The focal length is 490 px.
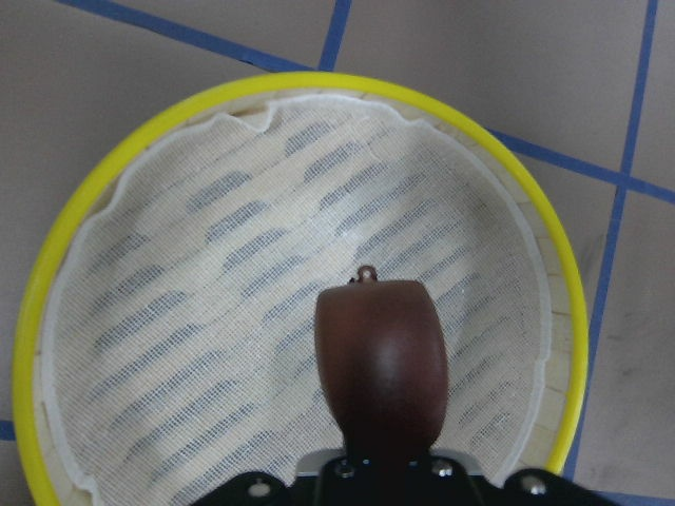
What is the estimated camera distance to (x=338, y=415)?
0.446ft

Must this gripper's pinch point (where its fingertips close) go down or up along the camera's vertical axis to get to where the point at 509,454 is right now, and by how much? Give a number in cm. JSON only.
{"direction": "down", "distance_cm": 3.8}

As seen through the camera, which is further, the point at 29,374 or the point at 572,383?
the point at 572,383

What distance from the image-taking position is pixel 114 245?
0.186 metres

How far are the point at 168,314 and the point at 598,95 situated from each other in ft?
1.120

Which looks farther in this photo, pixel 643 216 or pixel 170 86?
pixel 643 216

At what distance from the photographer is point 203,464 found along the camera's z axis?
20.1 centimetres

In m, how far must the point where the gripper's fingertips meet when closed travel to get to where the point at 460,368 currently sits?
0.085

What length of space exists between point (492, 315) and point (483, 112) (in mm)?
165

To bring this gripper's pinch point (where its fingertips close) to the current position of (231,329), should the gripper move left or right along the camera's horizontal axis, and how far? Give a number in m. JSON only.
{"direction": "left", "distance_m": 0.058}

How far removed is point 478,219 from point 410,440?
129mm

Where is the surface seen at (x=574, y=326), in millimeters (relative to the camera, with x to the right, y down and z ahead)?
(105, 33, 220)

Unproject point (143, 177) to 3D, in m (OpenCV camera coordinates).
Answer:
(-0.075, -0.028, 0.185)

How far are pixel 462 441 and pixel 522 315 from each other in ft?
0.218

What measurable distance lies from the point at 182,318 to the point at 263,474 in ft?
0.347

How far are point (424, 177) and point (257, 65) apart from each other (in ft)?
0.451

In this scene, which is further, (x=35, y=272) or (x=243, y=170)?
(x=243, y=170)

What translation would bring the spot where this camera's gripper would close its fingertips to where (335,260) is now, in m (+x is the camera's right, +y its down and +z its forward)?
(-0.015, -0.055, 0.057)

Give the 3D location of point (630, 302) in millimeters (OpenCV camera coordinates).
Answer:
(219, 38, 371)

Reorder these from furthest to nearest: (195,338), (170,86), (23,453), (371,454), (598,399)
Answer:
(598,399)
(170,86)
(195,338)
(23,453)
(371,454)

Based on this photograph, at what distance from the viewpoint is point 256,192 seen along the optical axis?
0.682ft

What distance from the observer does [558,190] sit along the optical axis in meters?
0.354

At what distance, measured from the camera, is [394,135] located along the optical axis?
0.218 meters

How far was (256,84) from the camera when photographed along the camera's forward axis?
19.0 cm

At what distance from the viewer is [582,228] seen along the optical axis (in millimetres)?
360

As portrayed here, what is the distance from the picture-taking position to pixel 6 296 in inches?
10.20

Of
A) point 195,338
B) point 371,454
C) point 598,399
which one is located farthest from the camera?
point 598,399
